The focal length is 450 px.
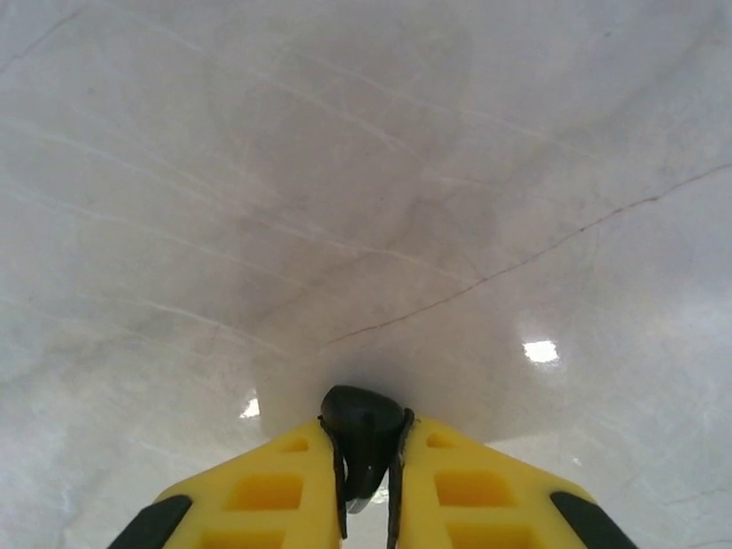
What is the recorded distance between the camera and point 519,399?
0.091 m

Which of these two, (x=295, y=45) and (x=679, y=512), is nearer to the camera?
(x=295, y=45)

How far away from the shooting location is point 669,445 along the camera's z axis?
0.095m

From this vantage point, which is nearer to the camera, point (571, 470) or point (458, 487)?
point (458, 487)

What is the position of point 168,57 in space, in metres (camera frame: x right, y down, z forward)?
(-0.029, -0.033, 0.068)

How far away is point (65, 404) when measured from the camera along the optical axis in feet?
0.302

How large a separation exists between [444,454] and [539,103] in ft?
0.191

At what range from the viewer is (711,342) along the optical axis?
8.5cm

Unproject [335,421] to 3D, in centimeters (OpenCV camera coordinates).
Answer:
(-0.5, 2.6, 8.1)

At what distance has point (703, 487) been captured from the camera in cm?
9.9

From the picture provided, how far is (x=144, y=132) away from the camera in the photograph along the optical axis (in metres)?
0.072

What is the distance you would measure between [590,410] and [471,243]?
1.78 inches

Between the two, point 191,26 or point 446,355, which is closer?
point 191,26

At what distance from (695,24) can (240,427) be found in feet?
0.344

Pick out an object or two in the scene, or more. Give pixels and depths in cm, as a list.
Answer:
- black earbud (363,427): 8.0 cm

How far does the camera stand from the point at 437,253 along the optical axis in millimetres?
79

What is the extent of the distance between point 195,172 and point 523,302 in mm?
62

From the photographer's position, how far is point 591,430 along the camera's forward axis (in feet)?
0.307
